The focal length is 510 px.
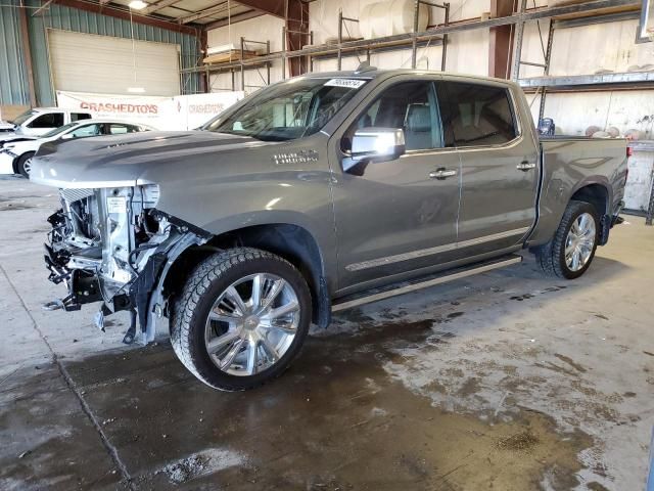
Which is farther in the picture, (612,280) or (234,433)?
(612,280)

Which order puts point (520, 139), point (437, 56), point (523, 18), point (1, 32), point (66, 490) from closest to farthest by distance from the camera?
point (66, 490), point (520, 139), point (523, 18), point (437, 56), point (1, 32)

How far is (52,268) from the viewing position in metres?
3.09

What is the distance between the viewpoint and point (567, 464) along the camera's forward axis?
2.31 metres

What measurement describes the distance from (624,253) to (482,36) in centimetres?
631

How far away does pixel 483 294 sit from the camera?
15.1 feet

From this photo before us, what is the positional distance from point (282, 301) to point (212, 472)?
998 millimetres

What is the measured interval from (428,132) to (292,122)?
93 cm

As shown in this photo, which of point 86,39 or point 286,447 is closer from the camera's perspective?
point 286,447

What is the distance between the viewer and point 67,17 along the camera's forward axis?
1752 centimetres

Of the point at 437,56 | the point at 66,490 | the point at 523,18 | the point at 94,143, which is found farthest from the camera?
the point at 437,56

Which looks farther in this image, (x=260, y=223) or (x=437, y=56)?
(x=437, y=56)

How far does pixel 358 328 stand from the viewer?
3770 millimetres

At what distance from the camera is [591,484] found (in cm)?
218

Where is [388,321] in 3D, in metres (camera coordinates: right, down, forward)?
(0.48, 0.59, 3.92)

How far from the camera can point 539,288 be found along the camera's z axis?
4.77 metres

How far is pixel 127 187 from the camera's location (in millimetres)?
2520

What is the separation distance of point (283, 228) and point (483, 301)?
2282mm

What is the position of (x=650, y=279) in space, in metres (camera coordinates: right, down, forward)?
(3.27, 0.35, 5.14)

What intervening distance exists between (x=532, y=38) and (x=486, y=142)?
7.46m

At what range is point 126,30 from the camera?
61.8 ft

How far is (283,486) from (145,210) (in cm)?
143

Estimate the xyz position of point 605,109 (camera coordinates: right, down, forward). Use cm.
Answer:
(493, -240, 901)
